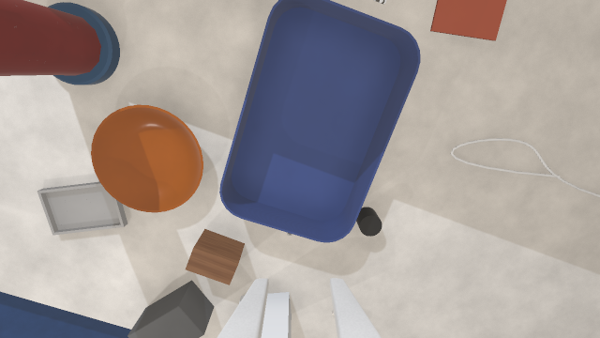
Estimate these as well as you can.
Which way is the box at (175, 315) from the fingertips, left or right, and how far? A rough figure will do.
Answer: 163mm left, roughly.
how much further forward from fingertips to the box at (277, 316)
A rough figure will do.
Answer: Looks like 240mm.
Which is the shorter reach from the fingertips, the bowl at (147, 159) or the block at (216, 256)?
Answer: Pretty sure it's the block.
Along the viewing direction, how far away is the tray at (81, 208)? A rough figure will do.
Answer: Depth: 438mm.
